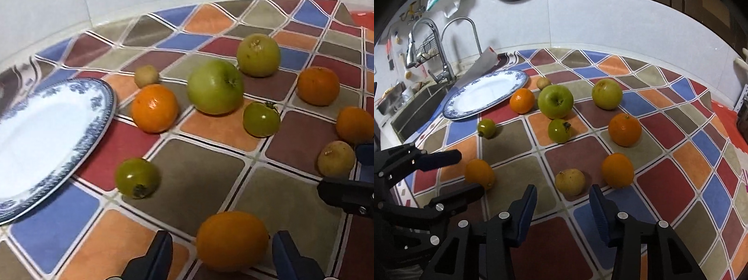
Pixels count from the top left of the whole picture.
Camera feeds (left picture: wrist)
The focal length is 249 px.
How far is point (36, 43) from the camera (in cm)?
30.7
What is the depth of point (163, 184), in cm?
17.2
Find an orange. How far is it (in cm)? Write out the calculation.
Position in the image: (232, 240)
Opposite edges: (230, 211), (233, 272)
Size in pixels = sqrt((233 - 230)^2 + (272 - 211)^2) = 61 px
Physical size ≈ 3.1 cm
Depth = focal length * physical size / size in pixels = 249 * 3.1 / 61 = 12.7 cm
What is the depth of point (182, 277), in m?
0.13
